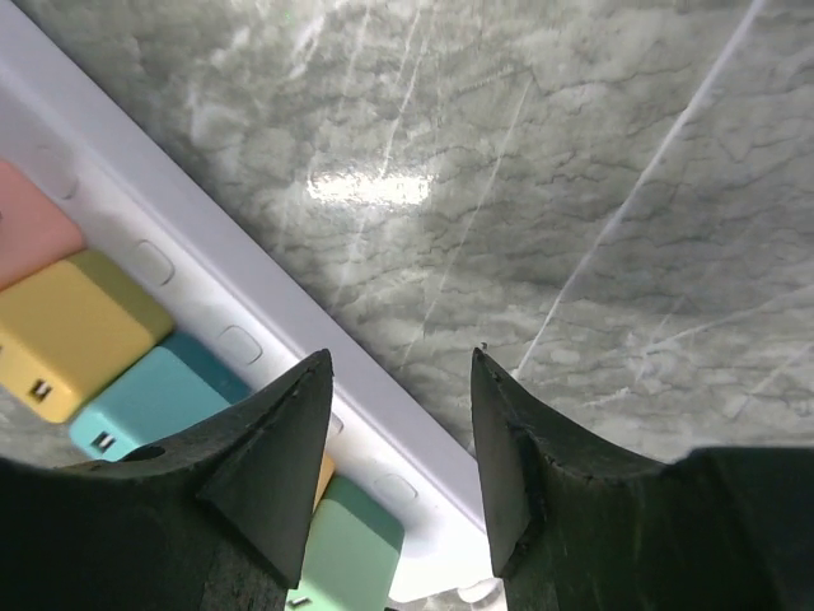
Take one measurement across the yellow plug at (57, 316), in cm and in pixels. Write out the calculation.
Physical span ≈ 4.0 cm
Opposite edges: (25, 278), (111, 381)
Apparent span = √((111 − 25)² + (381 − 278)²) = 134 px
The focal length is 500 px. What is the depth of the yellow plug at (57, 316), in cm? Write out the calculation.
Distance = focal length × physical span / apparent span = 500 × 4.0 / 134 = 14.9 cm
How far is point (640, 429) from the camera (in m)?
0.192
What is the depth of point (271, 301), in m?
0.182
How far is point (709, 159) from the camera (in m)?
0.140
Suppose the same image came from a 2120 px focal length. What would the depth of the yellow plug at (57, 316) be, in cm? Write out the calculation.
Distance = focal length × physical span / apparent span = 2120 × 4.0 / 134 = 63.3 cm
